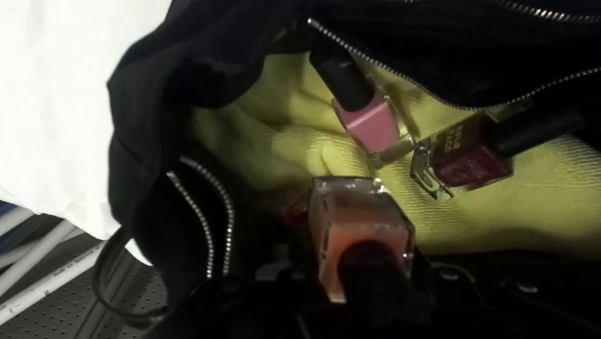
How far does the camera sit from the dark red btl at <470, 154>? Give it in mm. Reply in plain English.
Estimated at 228 mm.
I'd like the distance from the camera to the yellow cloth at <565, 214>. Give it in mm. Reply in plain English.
241 mm or so.
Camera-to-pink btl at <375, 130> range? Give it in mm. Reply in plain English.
Maybe 239 mm.
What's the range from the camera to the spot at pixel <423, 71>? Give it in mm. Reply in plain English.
Roughly 206 mm from the viewpoint.
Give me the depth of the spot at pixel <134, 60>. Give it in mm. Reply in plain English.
155 mm or so.
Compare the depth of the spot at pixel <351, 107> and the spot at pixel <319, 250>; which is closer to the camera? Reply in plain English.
The closer one is the spot at pixel <319, 250>.
